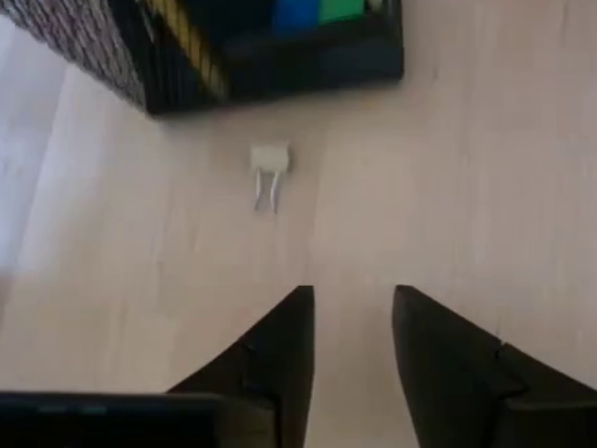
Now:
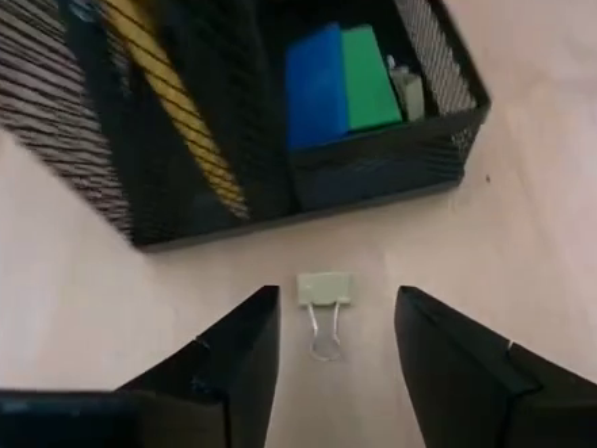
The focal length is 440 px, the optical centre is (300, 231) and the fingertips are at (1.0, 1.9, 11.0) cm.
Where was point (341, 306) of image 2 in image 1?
[280, 174]
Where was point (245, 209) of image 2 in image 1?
[222, 93]
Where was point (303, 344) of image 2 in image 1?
[250, 202]
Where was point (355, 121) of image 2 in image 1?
[325, 13]
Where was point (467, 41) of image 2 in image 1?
out of view
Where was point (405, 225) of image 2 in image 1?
[350, 112]
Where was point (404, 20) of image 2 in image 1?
out of view
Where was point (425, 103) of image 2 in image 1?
out of view
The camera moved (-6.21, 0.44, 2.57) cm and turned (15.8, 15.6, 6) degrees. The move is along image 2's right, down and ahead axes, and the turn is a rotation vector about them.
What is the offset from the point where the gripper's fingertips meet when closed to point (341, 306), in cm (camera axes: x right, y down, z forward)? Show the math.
In image 1: (280, 174)
Lens distortion: small
Without the rotation = (280, 174) rotated by (-15.8, -15.6, -6) degrees = (155, 306)
Disparity in x = 155 - 341 = -186 px
Pixels from centre = 155 - 300 = -145 px
Depth = (focal length * move right - pixels from centre * move ahead) / disparity = (440 * (-6.21) - (-145) * 2.57) / (-186) = (-2732.4 - (-372.65)) / (-186) = -2359.75 / (-186) = 12.7 cm
Right of the camera = (x - centre x) * depth / focal length = (341 - 300) * 12.7 / 440 = 1.2 cm
Down from the camera = (y - centre y) * depth / focal length = (306 - 231) * 12.7 / 440 = 2.2 cm
Offset = (right, down, depth) - fingertips = (1.2, 2.2, 12.7) - (1.0, 1.9, 11.0) = (0.2, 0.3, 1.7) cm
Would closing now pinch that exact spot? no
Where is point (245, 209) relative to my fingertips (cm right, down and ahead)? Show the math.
In image 1: (222, 93)
Lens distortion: small
Without the rotation = (222, 93) rotated by (-15.8, -15.6, -6) degrees = (86, 228)
Disparity in x = 86 - 245 = -159 px
Pixels from centre = 86 - 300 = -214 px
Depth = (focal length * move right - pixels from centre * move ahead) / disparity = (440 * (-6.21) - (-214) * 2.57) / (-159) = (-2732.4 - (-549.98)) / (-159) = -2182.42 / (-159) = 13.7 cm
Right of the camera = (x - centre x) * depth / focal length = (245 - 300) * 13.7 / 440 = -1.7 cm
Down from the camera = (y - centre y) * depth / focal length = (209 - 231) * 13.7 / 440 = -0.7 cm
Offset = (right, down, depth) - fingertips = (-1.7, -0.7, 13.7) - (1.0, 1.9, 11.0) = (-2.7, -2.6, 2.7) cm
Would closing now pinch that exact spot? no
